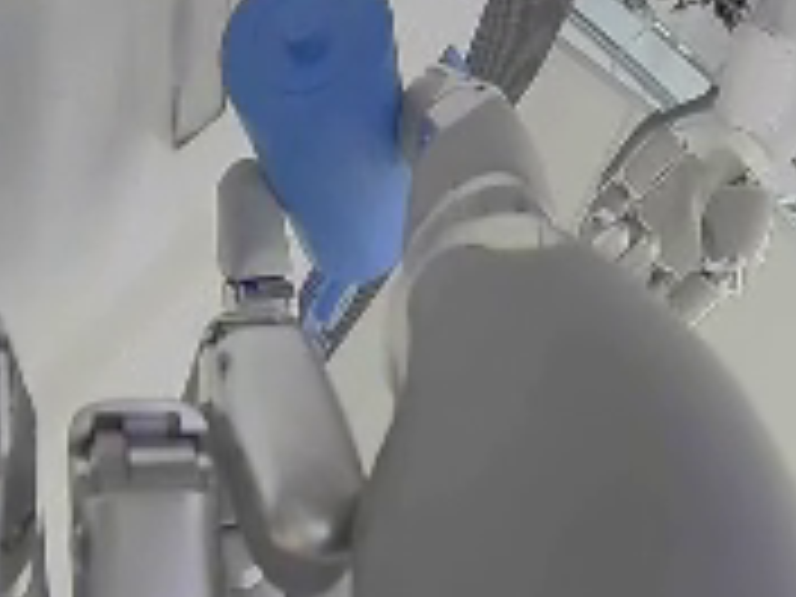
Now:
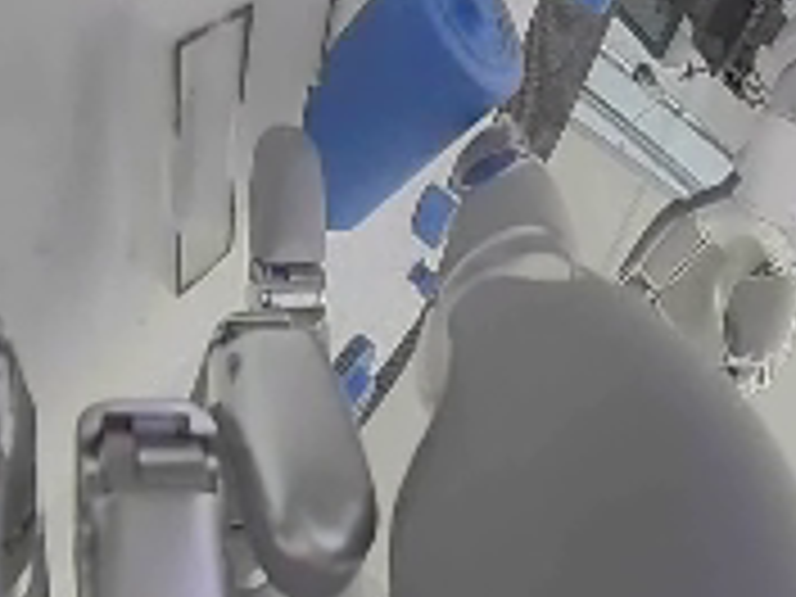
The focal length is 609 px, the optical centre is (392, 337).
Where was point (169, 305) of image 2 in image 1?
[165, 159]
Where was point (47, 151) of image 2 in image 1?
[57, 0]
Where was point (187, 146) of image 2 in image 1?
[185, 2]
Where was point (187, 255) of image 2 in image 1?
[184, 110]
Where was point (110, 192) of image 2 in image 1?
[112, 45]
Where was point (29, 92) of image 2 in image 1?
out of view
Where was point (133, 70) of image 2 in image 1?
out of view
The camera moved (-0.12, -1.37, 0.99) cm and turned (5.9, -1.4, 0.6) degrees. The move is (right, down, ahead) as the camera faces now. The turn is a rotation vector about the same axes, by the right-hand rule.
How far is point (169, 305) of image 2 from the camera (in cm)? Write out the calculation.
Match in image 1: (165, 159)
Lens distortion: too large to triangulate
Depth by eye ≈ 15.0 cm
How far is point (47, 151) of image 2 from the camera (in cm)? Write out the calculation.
Match in image 1: (57, 0)
Lens distortion: too large to triangulate
Depth by eye ≈ 9.2 cm
